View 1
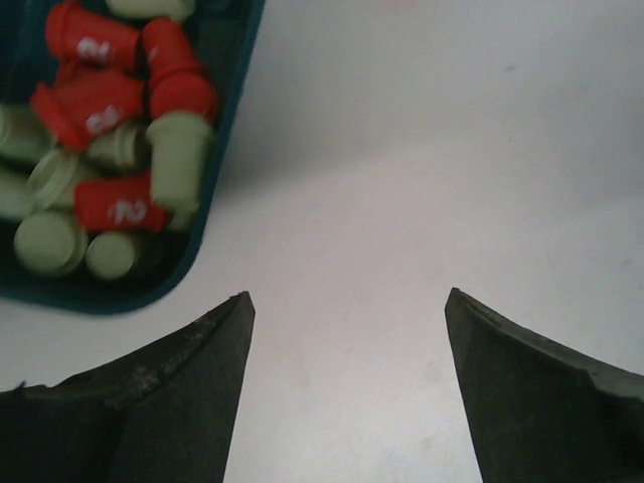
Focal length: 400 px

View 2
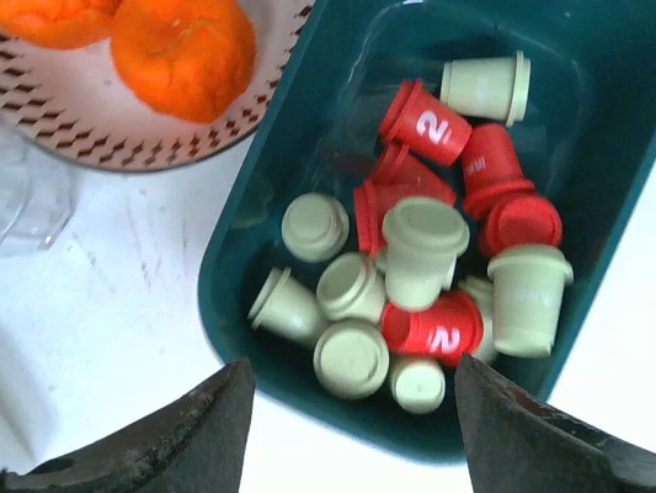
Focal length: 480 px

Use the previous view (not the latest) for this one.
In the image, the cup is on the left.
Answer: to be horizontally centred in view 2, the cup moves left.
